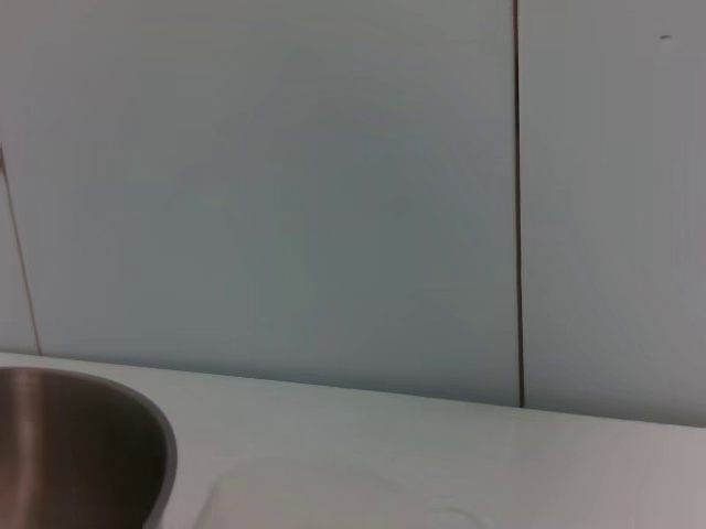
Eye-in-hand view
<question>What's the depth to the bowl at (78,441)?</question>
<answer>Close to 253 mm.</answer>
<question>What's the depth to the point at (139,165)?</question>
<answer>Close to 483 mm.</answer>
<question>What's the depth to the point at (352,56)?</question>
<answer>Close to 399 mm.</answer>
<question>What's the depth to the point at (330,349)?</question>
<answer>Close to 462 mm.</answer>
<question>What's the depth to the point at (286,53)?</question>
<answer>Close to 414 mm.</answer>
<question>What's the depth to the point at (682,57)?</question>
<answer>Close to 336 mm.</answer>
